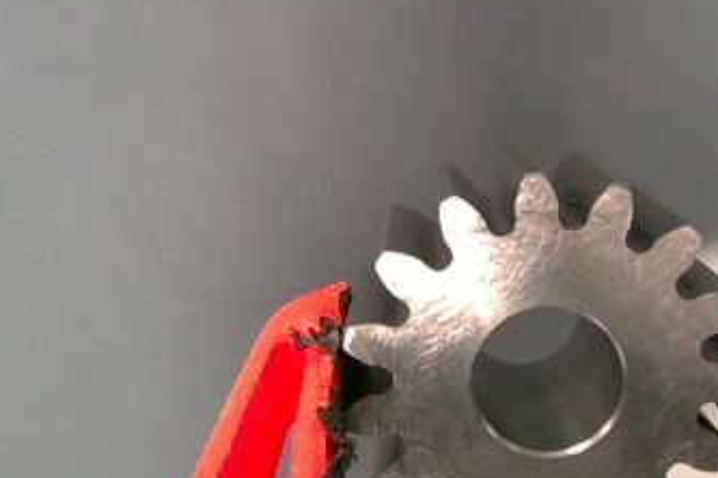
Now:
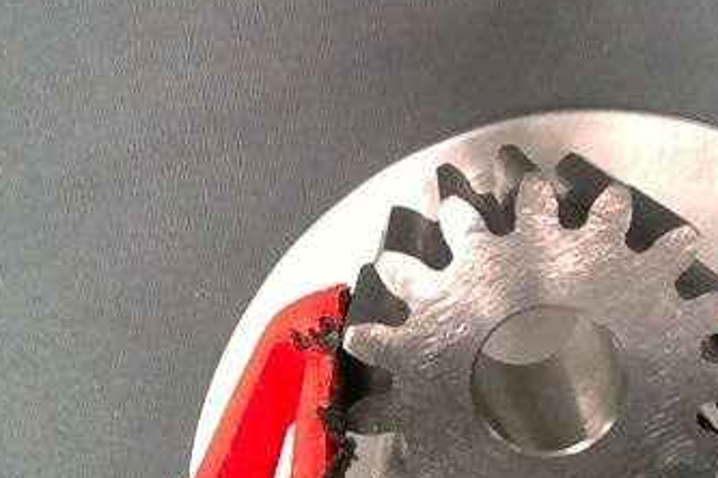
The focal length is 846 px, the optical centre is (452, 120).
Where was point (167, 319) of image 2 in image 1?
hidden
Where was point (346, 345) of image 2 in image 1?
on the gripper
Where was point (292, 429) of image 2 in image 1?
on the gripper
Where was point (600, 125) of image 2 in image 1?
out of view
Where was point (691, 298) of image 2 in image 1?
on the gripper
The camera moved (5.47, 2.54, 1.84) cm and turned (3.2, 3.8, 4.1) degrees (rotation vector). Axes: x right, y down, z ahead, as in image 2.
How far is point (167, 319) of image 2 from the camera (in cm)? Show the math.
Same point in image 1: hidden, so can't triangulate
Depth by eye: about 14.7 cm
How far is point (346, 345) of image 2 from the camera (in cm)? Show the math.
Same point in image 1: it moves with the camera, so can't triangulate
Depth by eye: about 8.2 cm
